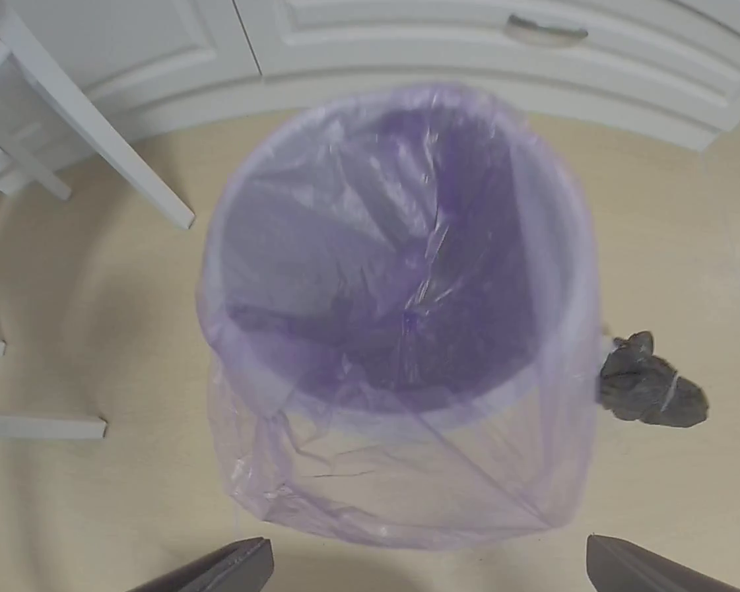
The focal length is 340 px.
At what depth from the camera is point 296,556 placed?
13.32 inches

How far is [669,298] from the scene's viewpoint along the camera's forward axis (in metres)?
0.40

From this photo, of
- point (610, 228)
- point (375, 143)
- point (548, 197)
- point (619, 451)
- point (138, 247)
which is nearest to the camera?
point (548, 197)

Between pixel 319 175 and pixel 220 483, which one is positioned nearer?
pixel 319 175

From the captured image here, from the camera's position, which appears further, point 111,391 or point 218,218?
point 111,391

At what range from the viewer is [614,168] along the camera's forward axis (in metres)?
0.48

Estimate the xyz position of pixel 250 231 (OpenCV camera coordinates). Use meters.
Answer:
(-0.078, -0.043, 0.225)

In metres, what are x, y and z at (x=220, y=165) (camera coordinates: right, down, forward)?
(-0.248, -0.221, 0.555)

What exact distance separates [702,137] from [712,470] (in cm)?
59.5

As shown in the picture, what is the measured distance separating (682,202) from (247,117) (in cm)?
76.6

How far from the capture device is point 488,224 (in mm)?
244

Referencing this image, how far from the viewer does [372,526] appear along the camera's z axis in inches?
13.47

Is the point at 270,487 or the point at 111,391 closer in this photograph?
the point at 270,487

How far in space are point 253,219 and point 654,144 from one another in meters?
0.69

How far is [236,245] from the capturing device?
21.4cm

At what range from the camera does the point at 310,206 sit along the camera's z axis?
251 millimetres

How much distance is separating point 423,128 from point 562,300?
0.482ft

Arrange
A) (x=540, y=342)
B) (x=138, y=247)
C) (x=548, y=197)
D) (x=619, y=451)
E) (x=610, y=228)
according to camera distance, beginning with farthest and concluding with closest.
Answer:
(x=138, y=247)
(x=610, y=228)
(x=619, y=451)
(x=548, y=197)
(x=540, y=342)

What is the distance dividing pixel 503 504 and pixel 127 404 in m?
0.54

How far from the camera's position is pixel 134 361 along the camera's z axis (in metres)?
0.46

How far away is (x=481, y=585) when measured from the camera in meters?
0.30

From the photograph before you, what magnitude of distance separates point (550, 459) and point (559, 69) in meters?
0.55

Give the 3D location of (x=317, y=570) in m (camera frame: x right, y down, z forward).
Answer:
(-0.075, 0.322, 0.329)
